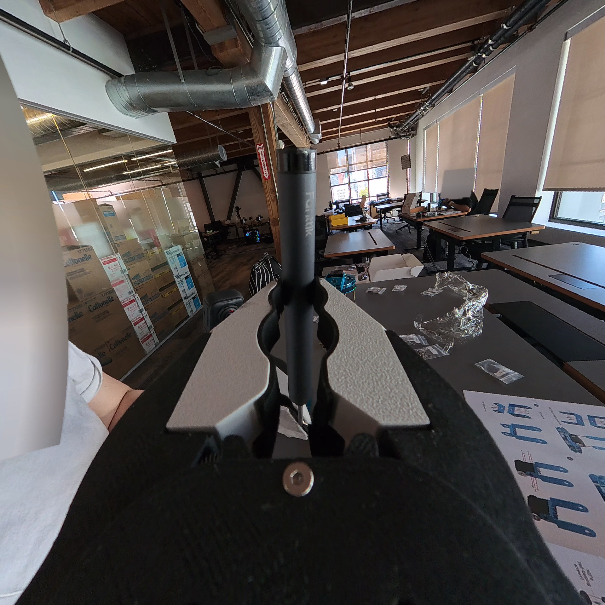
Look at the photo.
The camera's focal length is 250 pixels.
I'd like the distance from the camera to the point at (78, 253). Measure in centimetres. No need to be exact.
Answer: 228cm from the camera.
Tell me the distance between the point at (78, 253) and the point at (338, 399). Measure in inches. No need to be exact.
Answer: Close to 120in.
